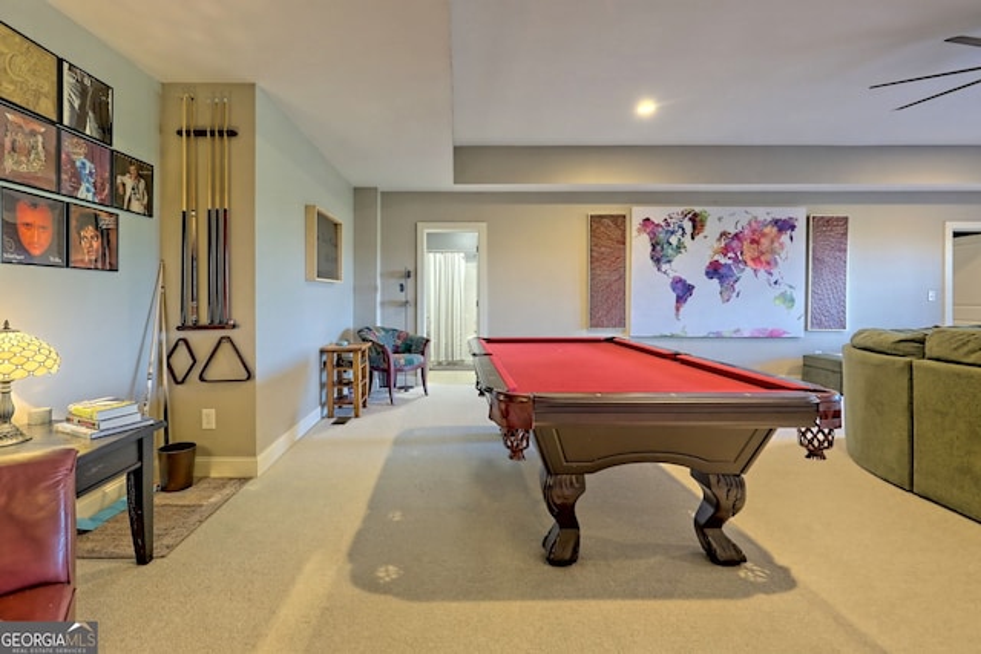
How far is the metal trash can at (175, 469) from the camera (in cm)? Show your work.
Edges: (177, 442), (177, 491)
Actual size: about 27.3 cm
Apparent size = 491 - 442 = 49 px
Focal length: about 460 px
Depth = focal length * actual size / apparent size = 460 * 27.3 / 49 = 256.3 cm
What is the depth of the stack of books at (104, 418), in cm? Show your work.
Edges: (55, 427), (141, 411)
Actual size: about 32.6 cm
Apparent size = sqrt((141 - 55)^2 + (427 - 411)^2) = 87 px
Depth = focal length * actual size / apparent size = 460 * 32.6 / 87 = 172.4 cm
